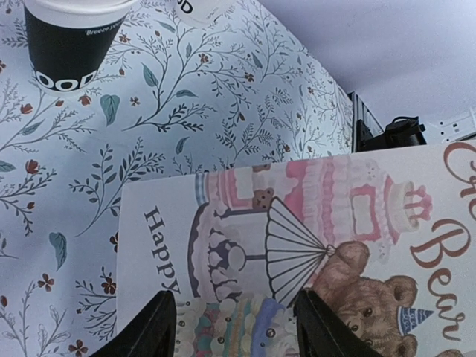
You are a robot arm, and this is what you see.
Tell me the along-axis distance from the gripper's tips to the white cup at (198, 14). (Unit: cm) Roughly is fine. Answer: 29 centimeters
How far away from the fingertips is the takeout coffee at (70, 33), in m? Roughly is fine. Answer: 0.17 meters
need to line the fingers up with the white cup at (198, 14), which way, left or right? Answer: left
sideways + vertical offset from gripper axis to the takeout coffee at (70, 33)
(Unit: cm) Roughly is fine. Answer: left 10 centimeters; up 12 centimeters
